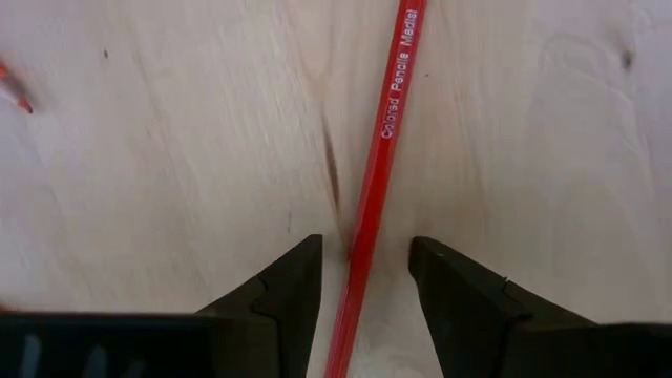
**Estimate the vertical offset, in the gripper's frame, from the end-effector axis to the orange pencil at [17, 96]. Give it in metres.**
You'd move 0.048 metres up.

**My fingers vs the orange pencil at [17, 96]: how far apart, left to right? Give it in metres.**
0.105 metres left, more or less.

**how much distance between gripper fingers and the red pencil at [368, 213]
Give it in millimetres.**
Looks like 21 millimetres.

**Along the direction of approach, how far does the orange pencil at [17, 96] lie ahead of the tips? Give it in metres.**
0.006 metres in the pointing direction.

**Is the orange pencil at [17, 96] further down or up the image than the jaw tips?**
The orange pencil at [17, 96] is further up in the image.

